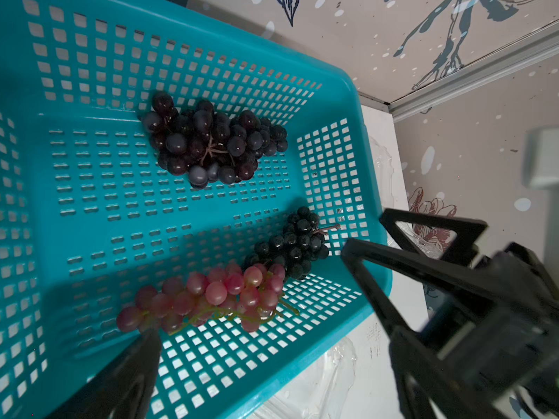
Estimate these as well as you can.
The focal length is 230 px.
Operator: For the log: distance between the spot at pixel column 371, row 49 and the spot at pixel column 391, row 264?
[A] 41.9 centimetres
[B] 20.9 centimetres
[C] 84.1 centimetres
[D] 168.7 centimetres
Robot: [A]
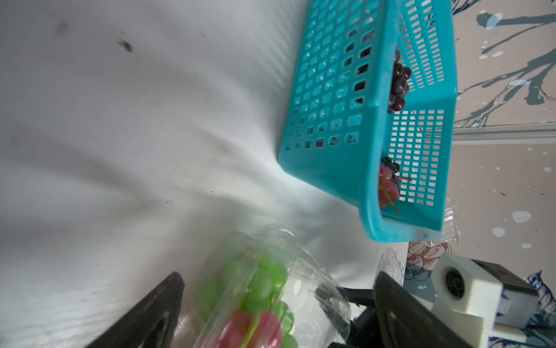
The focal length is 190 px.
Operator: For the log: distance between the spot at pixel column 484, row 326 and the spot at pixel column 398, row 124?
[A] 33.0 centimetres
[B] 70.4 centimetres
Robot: [A]
